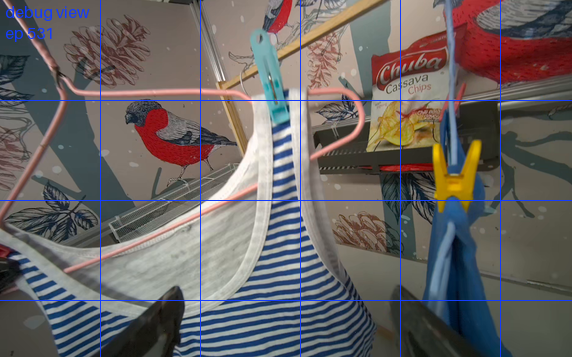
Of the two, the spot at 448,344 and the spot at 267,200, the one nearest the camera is the spot at 448,344.
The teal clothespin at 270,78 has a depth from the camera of 15.3cm.
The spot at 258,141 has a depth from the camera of 16.5cm.
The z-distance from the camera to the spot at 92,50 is 57.9cm.
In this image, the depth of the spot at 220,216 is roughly 18.3cm.
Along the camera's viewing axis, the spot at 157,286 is 20.3cm out.
